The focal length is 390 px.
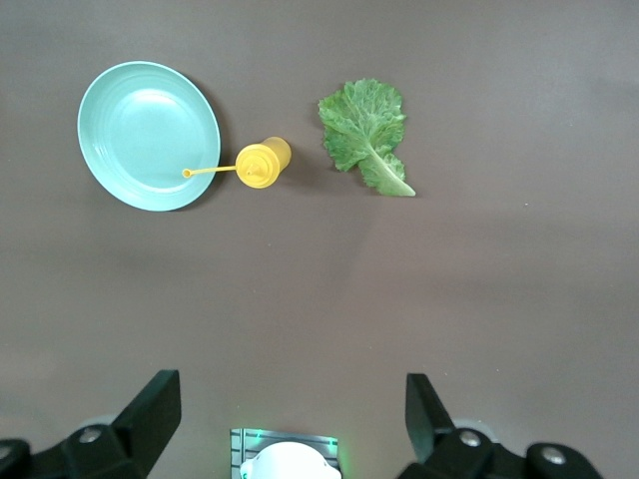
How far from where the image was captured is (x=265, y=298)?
0.619 m

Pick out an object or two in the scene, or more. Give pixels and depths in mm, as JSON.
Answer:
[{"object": "yellow squeeze bottle", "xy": [262, 163], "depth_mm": 404}, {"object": "lettuce leaf", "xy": [364, 131], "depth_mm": 512}, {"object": "mint-green plate", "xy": [145, 135], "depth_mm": 543}]

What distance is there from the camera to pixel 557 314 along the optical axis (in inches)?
23.77

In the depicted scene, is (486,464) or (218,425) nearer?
(486,464)

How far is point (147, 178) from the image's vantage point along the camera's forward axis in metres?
0.561

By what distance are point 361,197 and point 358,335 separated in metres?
0.230

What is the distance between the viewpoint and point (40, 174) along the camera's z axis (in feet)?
1.883

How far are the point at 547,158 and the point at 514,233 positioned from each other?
113mm

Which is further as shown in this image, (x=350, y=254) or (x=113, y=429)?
(x=350, y=254)

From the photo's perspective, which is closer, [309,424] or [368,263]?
[368,263]

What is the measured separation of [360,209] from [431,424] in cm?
46.5

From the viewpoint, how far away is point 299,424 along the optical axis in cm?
69.4

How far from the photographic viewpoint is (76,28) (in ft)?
1.672

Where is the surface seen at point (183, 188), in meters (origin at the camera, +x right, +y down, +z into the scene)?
(-0.200, -0.077, 0.556)

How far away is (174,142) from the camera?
1.786 feet

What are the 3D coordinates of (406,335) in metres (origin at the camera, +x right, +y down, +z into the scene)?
(0.138, 0.154, 0.628)

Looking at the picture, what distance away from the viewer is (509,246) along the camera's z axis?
0.573 m

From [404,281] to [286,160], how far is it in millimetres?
264
